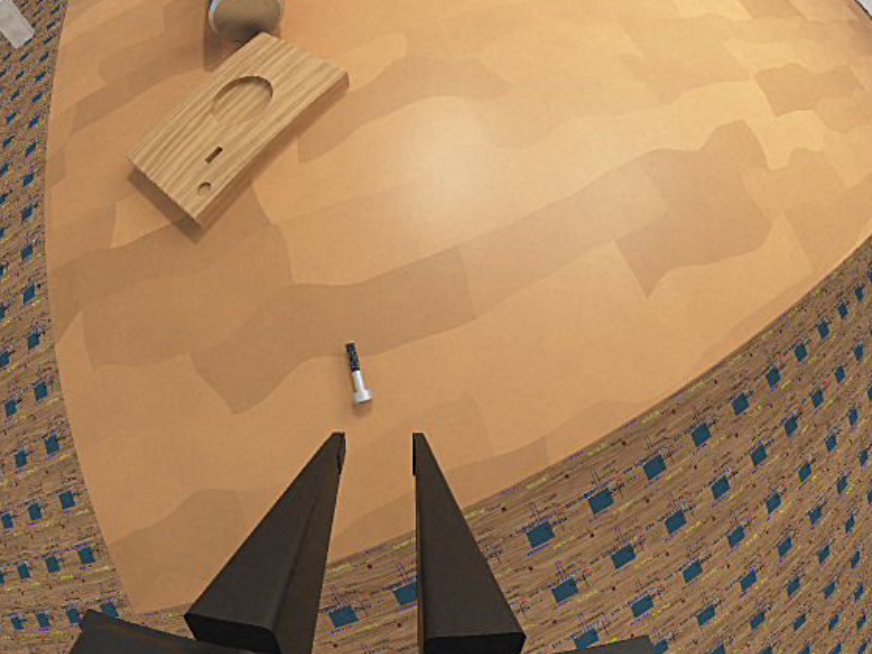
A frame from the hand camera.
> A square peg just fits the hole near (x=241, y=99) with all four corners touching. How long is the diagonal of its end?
5.1cm
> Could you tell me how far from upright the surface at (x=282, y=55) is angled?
90 degrees
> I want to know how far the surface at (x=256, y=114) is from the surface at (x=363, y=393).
21.8cm
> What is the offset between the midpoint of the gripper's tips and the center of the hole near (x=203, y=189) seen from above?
20.3cm
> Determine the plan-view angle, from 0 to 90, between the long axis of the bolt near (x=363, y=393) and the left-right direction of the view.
74 degrees
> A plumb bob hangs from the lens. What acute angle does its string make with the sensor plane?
77 degrees
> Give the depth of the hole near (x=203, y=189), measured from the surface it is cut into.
0.3cm
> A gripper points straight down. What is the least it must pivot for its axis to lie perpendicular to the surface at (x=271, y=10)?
89 degrees
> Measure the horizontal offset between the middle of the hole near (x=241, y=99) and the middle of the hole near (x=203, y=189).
8.1cm
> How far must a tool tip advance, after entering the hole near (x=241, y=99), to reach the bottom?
0.7cm
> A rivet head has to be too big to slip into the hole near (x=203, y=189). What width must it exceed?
1.1cm
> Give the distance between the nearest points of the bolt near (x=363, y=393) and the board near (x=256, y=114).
13.2cm
